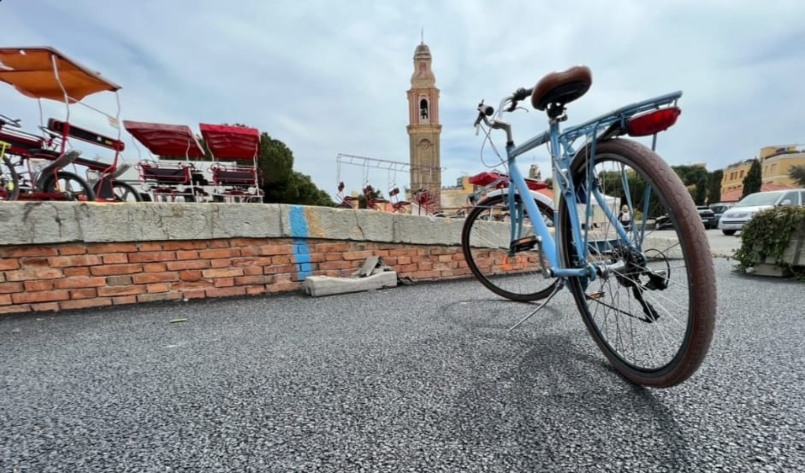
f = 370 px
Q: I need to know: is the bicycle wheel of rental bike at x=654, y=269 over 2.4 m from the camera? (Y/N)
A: N
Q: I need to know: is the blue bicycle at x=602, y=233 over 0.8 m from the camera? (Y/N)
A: Y
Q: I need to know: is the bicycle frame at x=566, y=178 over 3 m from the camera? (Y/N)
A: N
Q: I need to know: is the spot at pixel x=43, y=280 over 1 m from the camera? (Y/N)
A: Y
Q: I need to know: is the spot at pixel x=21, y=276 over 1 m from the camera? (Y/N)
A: Y
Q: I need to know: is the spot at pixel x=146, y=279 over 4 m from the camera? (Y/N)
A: N
